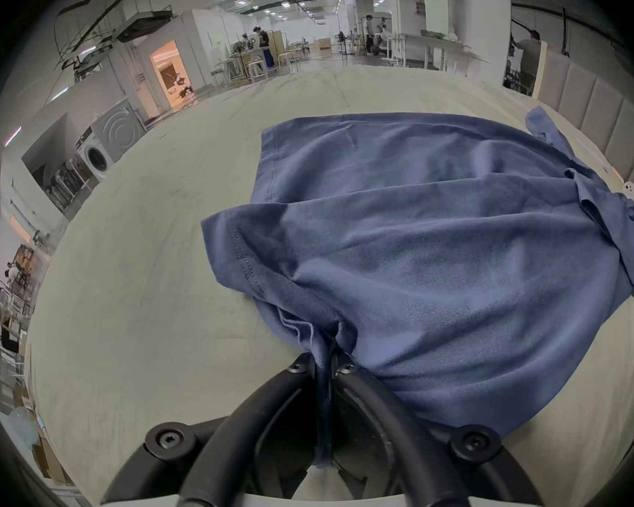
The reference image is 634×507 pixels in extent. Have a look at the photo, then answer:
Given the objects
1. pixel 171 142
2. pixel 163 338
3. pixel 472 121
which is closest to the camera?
pixel 163 338

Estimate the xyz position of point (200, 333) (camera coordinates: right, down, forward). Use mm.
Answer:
(-70, 47, 108)

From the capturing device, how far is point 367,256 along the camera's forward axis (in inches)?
4.54

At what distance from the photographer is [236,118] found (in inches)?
12.59

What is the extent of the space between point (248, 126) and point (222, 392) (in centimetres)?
33.1

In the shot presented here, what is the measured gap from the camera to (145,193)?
233mm

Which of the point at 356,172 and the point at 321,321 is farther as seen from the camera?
the point at 356,172

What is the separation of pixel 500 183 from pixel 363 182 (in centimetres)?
11.8

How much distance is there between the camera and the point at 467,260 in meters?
0.10

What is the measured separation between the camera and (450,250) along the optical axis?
0.348 ft

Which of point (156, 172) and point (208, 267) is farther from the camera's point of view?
point (156, 172)

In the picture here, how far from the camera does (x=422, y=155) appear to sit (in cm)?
15.8

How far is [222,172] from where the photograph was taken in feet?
0.67

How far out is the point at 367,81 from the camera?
37.9 cm

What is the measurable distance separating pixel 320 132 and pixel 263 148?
0.06 m

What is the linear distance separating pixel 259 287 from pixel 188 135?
0.42 m

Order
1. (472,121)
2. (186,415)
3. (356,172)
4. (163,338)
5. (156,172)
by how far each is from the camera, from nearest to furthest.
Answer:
1. (186,415)
2. (163,338)
3. (356,172)
4. (472,121)
5. (156,172)

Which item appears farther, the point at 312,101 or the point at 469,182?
the point at 312,101

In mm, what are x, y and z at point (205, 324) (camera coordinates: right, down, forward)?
(-67, 42, 111)

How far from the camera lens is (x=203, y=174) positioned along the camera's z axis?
212 millimetres

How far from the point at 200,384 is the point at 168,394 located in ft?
0.10

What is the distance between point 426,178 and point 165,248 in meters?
0.22

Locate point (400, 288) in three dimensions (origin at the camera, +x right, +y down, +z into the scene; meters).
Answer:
(0.043, 0.018, 0.102)
